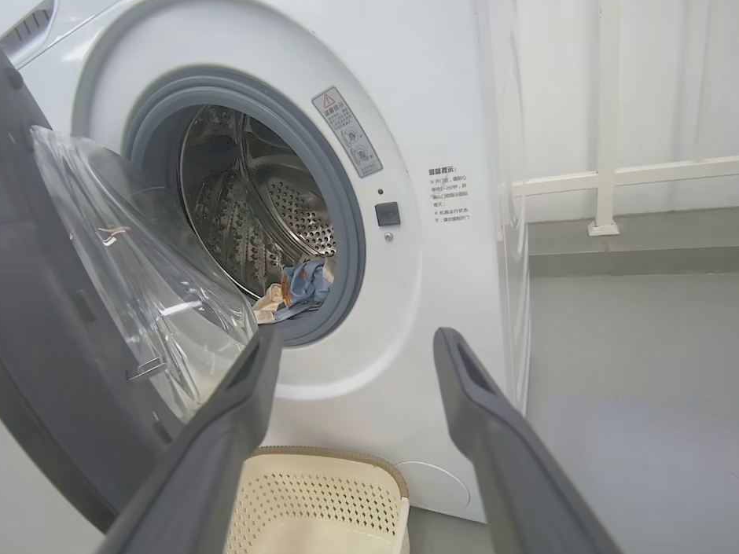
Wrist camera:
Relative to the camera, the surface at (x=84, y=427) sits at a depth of 16.6 cm.
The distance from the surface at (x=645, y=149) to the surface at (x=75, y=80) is 131.3 cm.
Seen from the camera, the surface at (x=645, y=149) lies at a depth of 113.2 cm.
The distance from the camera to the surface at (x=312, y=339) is 49.3 cm.
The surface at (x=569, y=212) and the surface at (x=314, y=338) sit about 108.6 cm from each other.
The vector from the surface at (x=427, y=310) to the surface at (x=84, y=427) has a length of 29.7 cm.
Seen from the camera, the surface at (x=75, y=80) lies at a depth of 42.2 cm.
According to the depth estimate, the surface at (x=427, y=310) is 39.1 cm from the camera.
